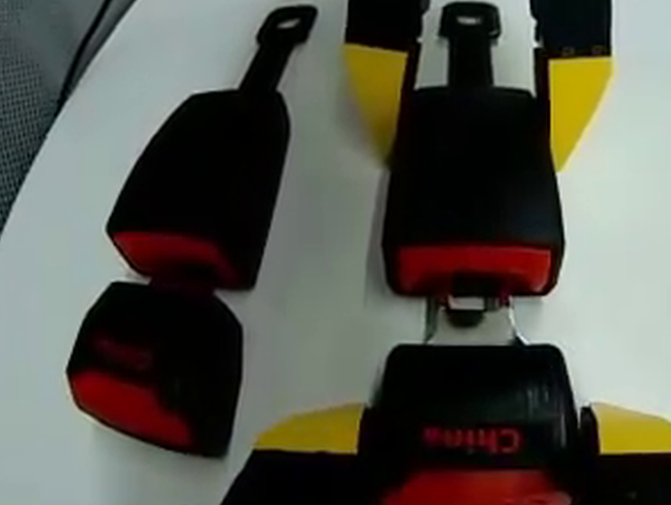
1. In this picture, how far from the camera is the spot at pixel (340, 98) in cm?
approximately 20.3 cm
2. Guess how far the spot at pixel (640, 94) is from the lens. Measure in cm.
approximately 17.9 cm
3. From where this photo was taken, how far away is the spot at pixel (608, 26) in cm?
approximately 11.6 cm
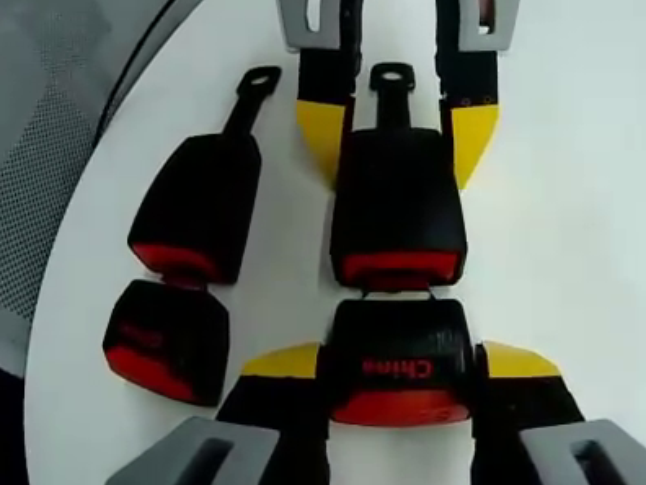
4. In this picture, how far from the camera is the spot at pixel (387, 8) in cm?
approximately 26.5 cm
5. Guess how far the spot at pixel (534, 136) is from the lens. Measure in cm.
approximately 17.6 cm
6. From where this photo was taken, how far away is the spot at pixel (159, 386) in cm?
approximately 11.4 cm
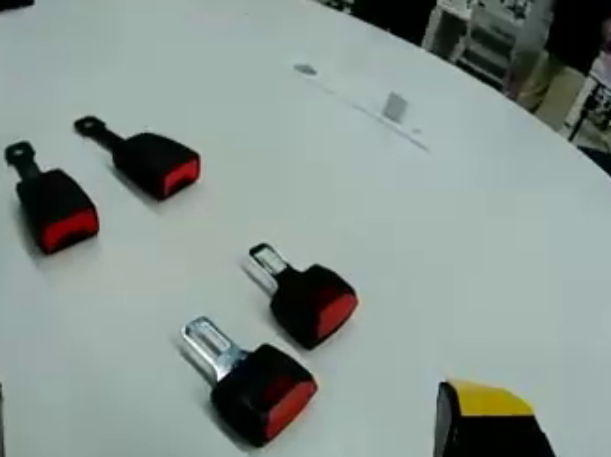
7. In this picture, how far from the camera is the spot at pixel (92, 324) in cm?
approximately 23.8 cm
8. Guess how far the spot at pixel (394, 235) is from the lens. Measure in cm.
approximately 42.7 cm
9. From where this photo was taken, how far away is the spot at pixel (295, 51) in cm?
approximately 81.5 cm
